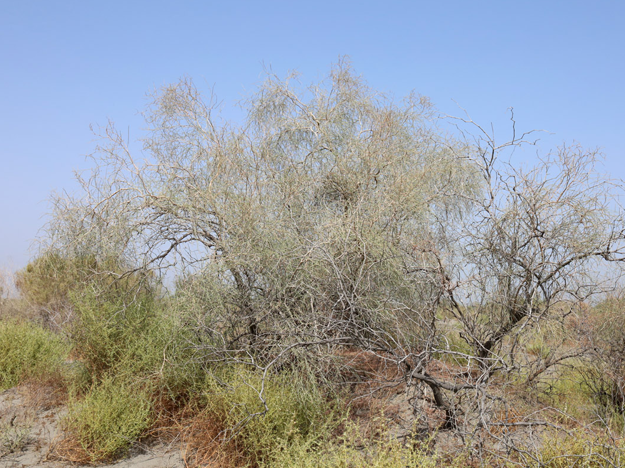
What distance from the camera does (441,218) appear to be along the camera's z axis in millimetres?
7577

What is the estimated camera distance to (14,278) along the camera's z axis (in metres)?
15.0

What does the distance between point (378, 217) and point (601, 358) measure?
9.93 ft

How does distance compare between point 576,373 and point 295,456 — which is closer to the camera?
point 295,456

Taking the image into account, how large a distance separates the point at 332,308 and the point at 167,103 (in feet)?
14.2

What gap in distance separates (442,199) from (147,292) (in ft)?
14.5

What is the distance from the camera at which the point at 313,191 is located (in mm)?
7380

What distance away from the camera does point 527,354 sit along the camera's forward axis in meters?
6.67

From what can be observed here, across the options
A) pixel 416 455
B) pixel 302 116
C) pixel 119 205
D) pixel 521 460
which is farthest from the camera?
pixel 302 116

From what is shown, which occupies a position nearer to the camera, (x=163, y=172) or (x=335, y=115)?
(x=163, y=172)

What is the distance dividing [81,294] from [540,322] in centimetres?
575

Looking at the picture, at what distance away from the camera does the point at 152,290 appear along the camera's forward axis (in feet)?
23.5

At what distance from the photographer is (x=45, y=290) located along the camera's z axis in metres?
13.1

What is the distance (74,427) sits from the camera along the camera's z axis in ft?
19.0

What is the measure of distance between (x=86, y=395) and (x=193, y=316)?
162cm

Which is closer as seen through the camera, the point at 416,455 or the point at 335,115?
the point at 416,455

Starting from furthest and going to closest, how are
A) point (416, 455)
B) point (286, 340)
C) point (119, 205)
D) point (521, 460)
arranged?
point (119, 205) → point (286, 340) → point (521, 460) → point (416, 455)

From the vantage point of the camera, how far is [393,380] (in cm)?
542

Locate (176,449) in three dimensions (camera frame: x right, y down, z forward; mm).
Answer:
(-1464, 2329, 5675)

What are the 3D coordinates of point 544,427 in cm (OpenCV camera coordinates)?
(232, 194, 499)

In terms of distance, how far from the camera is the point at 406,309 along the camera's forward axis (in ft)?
19.5

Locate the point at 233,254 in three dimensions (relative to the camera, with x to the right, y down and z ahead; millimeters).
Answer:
(-872, 225, 5769)

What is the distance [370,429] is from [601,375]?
2858mm
